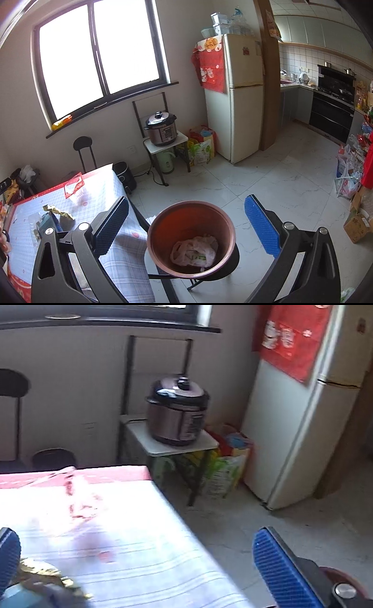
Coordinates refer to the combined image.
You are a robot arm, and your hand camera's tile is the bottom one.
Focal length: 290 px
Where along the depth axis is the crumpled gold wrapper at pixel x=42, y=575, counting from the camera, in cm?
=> 28.4 cm
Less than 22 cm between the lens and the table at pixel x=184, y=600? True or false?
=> false
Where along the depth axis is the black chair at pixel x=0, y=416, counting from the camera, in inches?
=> 45.8 in
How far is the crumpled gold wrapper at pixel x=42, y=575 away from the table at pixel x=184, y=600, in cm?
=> 21.8 cm
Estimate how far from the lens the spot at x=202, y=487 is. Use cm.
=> 174.7 cm
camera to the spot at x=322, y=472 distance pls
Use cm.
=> 186.9 cm
